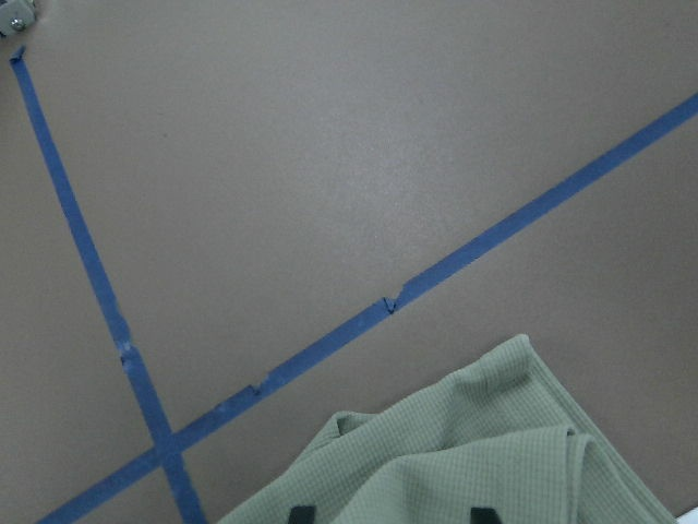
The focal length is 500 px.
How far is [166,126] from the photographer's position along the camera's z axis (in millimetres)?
337

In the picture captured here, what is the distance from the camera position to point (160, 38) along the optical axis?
381 mm

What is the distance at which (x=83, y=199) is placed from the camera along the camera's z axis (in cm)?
31.9

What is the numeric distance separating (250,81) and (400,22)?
110 millimetres

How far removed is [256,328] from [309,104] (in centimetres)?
15.1

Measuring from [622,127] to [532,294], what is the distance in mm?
113

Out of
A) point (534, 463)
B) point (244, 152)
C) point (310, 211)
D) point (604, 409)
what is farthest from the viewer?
point (244, 152)

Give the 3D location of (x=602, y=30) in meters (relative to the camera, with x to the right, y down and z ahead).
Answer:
(0.155, -0.141, 0.308)

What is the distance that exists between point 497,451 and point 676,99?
21.9 cm

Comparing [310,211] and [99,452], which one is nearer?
[99,452]

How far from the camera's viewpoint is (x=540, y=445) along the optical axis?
0.191 meters

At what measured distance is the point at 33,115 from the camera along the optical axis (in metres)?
0.367

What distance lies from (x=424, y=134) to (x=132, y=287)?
188 mm

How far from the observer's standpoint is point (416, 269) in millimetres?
256

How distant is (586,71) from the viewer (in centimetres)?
29.6

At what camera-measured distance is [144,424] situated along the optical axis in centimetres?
24.4

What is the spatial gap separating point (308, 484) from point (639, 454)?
0.448 feet

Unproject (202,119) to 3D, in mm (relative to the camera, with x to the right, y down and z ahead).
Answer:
(-98, -93, 334)

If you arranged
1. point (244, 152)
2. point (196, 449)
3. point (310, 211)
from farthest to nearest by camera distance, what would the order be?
point (244, 152) > point (310, 211) > point (196, 449)

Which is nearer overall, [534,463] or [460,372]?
[534,463]

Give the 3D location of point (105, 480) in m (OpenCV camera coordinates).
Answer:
(-0.114, 0.103, 0.234)

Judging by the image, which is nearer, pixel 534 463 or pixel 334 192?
pixel 534 463

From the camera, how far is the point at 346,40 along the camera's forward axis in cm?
34.5
